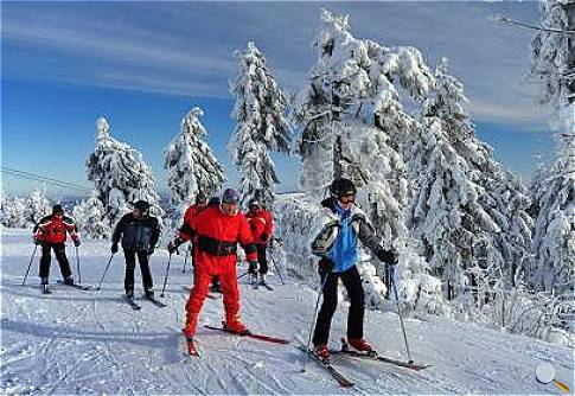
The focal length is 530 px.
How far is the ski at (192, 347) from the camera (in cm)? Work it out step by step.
Endpoints: (190, 336), (193, 356)
True span ≈ 27.8 cm
Span in the image = √((193 - 190)² + (356 - 336)²) = 20 px
Depth = focal length · true span / span in the image = 530 · 27.8 / 20 = 736.7 cm
